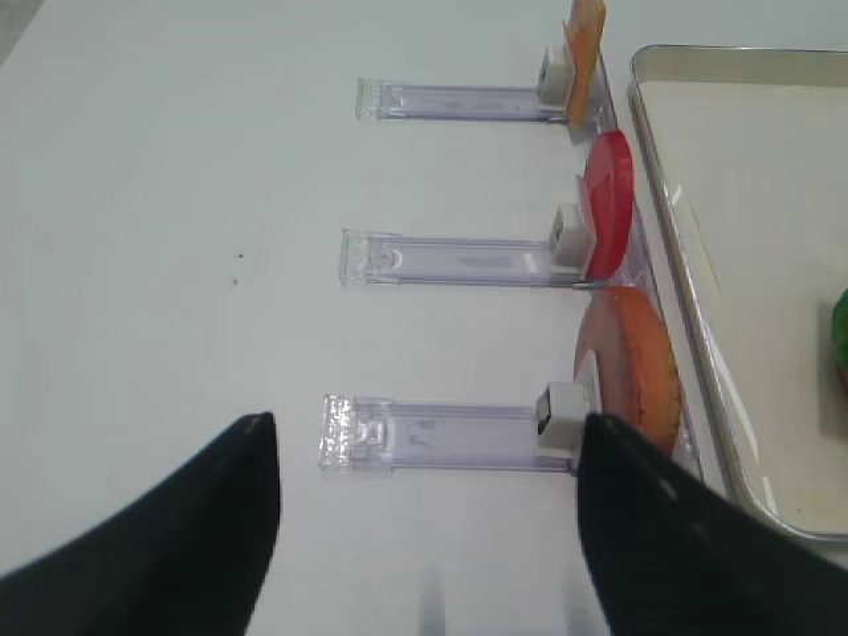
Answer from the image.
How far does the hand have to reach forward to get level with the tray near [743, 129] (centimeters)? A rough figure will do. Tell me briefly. Approximately 38 centimeters.
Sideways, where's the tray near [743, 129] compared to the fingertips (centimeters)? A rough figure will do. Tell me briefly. 23 centimeters to the right, more or less.
